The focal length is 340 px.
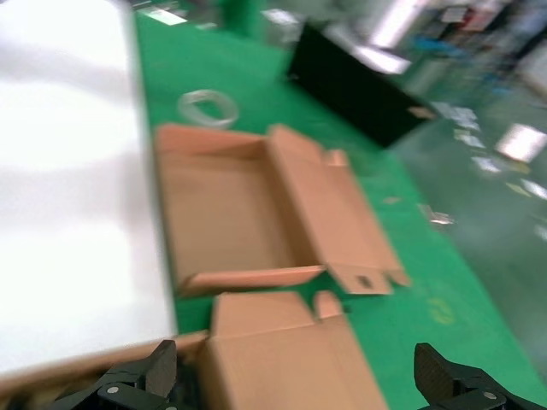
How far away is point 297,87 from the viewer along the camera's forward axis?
83.1 centimetres

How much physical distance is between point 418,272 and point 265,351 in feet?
1.218

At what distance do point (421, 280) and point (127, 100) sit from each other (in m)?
0.588

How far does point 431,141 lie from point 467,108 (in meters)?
1.489

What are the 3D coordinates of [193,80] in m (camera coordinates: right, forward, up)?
(-0.160, 0.653, 0.248)

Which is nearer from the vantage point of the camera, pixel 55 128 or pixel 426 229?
pixel 55 128

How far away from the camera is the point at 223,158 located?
55.4cm

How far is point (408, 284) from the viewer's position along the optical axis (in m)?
0.566

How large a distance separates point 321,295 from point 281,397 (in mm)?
175

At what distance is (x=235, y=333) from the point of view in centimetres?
33.6

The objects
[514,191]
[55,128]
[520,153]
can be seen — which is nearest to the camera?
[55,128]

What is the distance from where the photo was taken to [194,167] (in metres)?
0.512

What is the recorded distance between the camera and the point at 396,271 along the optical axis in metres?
0.571

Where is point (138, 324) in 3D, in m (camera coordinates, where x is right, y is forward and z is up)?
(-0.142, 0.344, -0.121)

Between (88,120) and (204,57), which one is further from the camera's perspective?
(204,57)

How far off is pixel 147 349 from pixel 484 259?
2.311 metres

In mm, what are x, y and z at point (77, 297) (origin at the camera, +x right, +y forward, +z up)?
(-199, 334, -91)

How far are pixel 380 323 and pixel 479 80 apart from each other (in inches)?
198.47

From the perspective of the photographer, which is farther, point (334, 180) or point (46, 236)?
point (334, 180)

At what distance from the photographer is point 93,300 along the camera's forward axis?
1.114 ft

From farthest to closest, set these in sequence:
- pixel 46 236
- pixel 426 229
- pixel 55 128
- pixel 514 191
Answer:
pixel 514 191 > pixel 426 229 > pixel 55 128 > pixel 46 236

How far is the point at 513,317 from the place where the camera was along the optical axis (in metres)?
1.861

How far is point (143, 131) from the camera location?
51.3 centimetres
